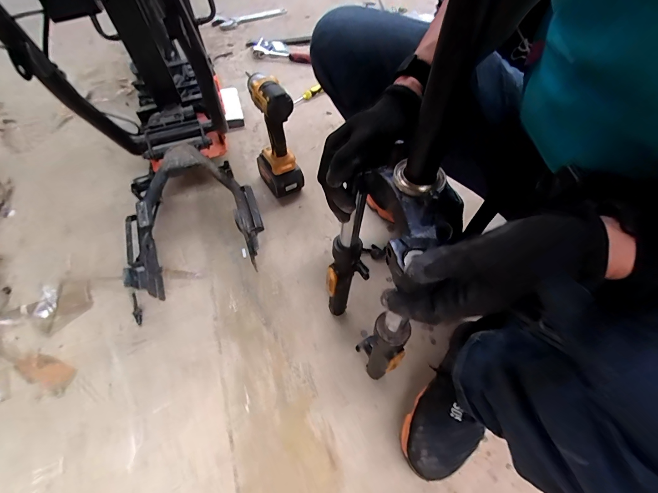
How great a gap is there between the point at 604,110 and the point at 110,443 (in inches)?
28.66

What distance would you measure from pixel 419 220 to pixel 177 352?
508 millimetres

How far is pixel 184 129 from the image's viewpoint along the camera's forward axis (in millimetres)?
714

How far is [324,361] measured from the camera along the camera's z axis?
57.5cm

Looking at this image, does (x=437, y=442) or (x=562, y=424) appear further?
(x=437, y=442)

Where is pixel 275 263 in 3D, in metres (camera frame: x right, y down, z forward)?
(-0.116, 0.036, 0.695)

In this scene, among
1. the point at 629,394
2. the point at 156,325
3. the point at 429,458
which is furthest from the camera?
the point at 156,325

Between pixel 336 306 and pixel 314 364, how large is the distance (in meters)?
0.11

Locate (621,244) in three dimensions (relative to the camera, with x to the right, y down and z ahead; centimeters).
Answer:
(20.0, -0.1, 21.6)

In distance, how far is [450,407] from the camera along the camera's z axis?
468 mm

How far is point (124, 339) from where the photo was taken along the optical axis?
0.59 metres

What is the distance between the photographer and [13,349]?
0.57 m

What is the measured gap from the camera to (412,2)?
1592mm

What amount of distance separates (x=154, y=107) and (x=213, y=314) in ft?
1.88

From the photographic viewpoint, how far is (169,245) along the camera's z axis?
2.348 feet

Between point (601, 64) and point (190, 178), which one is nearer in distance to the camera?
point (601, 64)

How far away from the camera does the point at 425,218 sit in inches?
10.69

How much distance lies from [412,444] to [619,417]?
327 mm

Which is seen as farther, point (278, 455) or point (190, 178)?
point (190, 178)

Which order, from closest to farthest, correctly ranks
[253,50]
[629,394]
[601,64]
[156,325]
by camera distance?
[629,394], [601,64], [156,325], [253,50]

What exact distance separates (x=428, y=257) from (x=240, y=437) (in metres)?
0.44

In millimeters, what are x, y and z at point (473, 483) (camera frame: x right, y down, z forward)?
(214, 352, 471)

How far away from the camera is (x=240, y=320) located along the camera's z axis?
610mm
